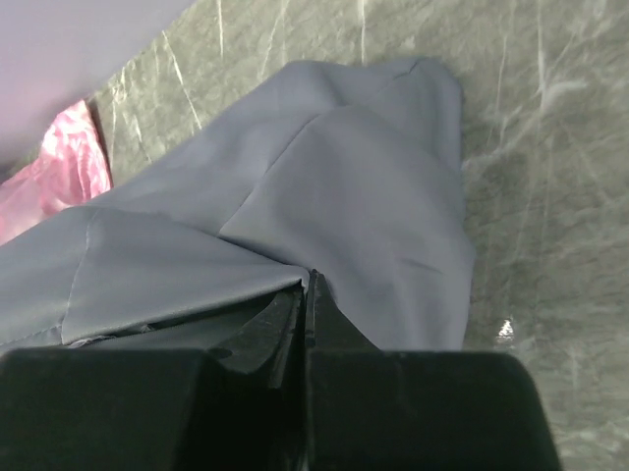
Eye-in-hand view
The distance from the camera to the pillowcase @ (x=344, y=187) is 7.9 in.
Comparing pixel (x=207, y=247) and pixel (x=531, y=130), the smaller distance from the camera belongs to pixel (x=207, y=247).
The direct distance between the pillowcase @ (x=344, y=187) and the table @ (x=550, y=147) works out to 5.2 in.
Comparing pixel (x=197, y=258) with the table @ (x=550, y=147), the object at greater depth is the table @ (x=550, y=147).
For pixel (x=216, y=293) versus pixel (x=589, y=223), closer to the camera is pixel (x=216, y=293).
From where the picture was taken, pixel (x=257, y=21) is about 12.9 in away.
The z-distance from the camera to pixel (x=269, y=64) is 13.0 in.
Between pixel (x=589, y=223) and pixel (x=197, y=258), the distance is 8.6 in.
